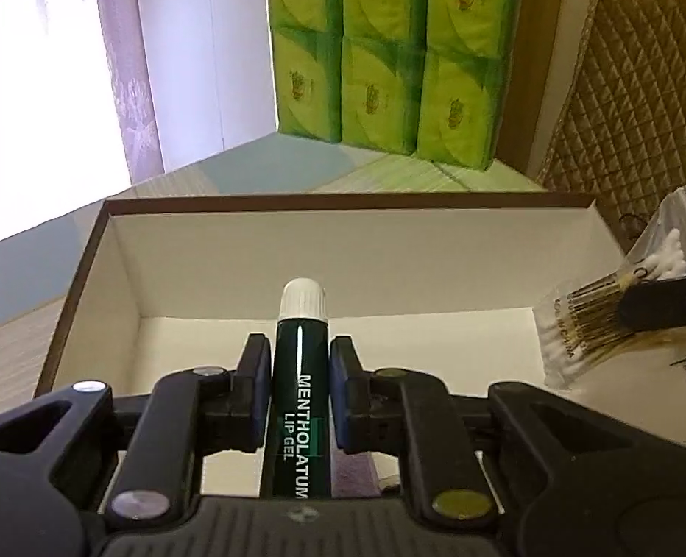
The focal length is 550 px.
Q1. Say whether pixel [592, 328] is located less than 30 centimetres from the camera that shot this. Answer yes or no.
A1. Yes.

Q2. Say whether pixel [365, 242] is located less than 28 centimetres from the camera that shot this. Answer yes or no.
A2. No.

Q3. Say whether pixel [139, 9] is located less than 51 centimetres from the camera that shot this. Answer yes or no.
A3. No.

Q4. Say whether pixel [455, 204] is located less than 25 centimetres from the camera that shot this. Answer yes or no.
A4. No.

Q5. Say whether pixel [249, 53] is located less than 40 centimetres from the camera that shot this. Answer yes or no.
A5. No.

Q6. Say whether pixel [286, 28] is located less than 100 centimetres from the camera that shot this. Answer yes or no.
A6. Yes.

